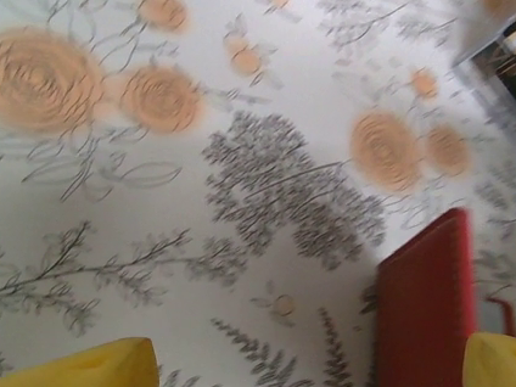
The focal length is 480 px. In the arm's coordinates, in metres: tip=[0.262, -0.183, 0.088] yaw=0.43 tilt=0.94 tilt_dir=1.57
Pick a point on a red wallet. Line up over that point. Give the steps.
Red wallet: pixel (426, 319)
Spot straight below the gripper: (195, 363)
Gap right in the picture: about 0.055 m
Gap up in the picture: about 0.011 m
Picture right, in the arm's axes = (cos(yaw), sin(yaw)) = (cos(0.43), sin(0.43)) = (0.909, 0.417)
Picture up, in the arm's axes = (-sin(yaw), cos(yaw)) = (-0.417, 0.909)
Move = gap right * picture right + gap up * picture up = 0.055 * (0.909, 0.417) + 0.011 * (-0.417, 0.909) = (0.045, 0.033) m
Goal = tip + move = (0.262, -0.183) + (0.045, 0.033) = (0.307, -0.150) m
Distance to move = sqrt(0.045^2 + 0.033^2) = 0.056 m
Already lined up (within 0.02 m)? 0.056 >= 0.02, so no
